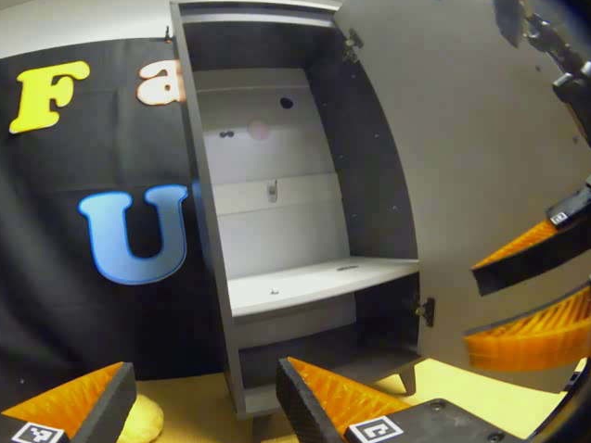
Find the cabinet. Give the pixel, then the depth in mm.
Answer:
[290, 192], 728 mm

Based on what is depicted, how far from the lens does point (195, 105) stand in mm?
377

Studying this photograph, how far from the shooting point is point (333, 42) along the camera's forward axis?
23.13 inches

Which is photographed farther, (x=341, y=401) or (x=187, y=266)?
(x=187, y=266)

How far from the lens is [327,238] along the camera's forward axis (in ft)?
2.468

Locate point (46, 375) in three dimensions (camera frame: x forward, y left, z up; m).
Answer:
(0.535, 0.688, -0.549)

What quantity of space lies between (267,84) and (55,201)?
0.721 metres

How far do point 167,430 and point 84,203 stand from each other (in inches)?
28.26

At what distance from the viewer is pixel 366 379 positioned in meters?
0.450

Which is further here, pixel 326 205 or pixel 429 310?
pixel 326 205

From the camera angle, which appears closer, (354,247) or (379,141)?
(379,141)

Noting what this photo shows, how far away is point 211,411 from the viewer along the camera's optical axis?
0.553m

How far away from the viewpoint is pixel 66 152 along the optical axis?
2.162 ft

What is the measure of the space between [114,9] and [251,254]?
123.3 centimetres

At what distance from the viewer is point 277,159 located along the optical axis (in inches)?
28.79

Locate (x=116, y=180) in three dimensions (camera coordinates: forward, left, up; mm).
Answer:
(722, 500, 139)

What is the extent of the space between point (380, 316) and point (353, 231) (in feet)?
0.805

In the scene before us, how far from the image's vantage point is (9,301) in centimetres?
51.9
